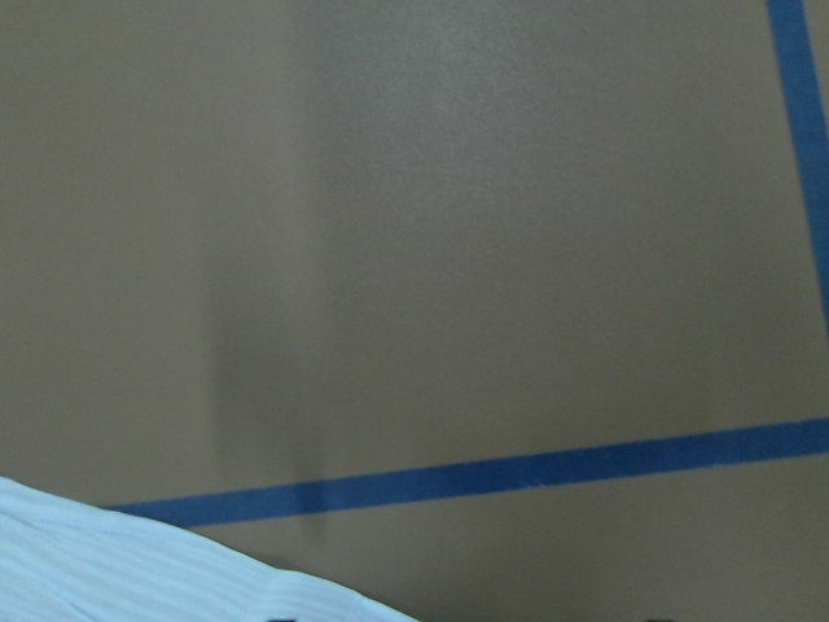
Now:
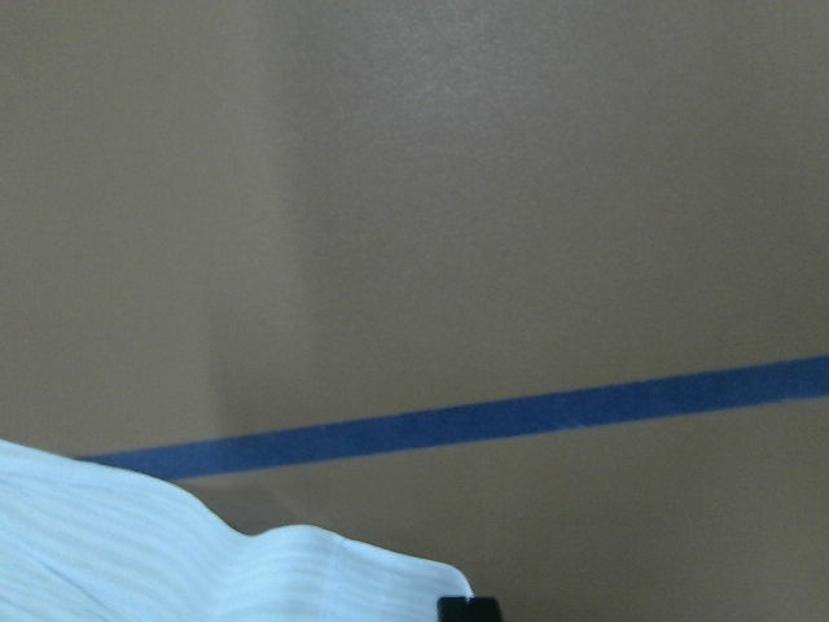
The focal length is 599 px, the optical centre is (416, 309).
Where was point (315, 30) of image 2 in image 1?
[320, 145]
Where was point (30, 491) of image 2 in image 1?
[61, 537]
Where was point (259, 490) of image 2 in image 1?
[263, 538]
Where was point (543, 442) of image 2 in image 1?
[510, 499]
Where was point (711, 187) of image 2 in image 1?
[650, 283]
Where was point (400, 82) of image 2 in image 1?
[391, 190]
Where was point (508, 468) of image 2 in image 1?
[480, 521]
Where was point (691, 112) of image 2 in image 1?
[632, 221]
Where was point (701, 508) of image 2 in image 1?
[645, 559]
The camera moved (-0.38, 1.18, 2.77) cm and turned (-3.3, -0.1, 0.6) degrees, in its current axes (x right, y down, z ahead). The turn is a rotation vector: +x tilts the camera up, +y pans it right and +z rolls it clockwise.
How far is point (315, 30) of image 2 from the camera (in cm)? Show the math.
In image 1: (320, 145)
Lens distortion: small
Without the rotation = (320, 145) rotated by (3.3, 0.1, -0.6) degrees = (317, 108)
Disparity in y = 108 - 30 = 78 px
Pixels from centre = 108 - 309 = -201 px
Depth = (focal length * move down - pixels from centre * move ahead) / disparity = (599 * 1.18 - (-201) * 2.77) / 78 = (706.82 - (-556.77)) / 78 = 1263.59 / 78 = 16.2 cm
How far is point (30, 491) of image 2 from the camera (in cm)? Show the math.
In image 1: (61, 537)
Lens distortion: small
Without the rotation = (61, 537) rotated by (3.3, 0.1, -0.6) degrees = (72, 502)
Disparity in x = 72 - 30 = 42 px
Pixels from centre = 72 - 416 = -344 px
Depth = (focal length * move right - pixels from centre * move ahead) / disparity = (599 * (-0.38) - (-344) * 2.77) / 42 = (-227.62 - (-952.88)) / 42 = 725.26 / 42 = 17.3 cm
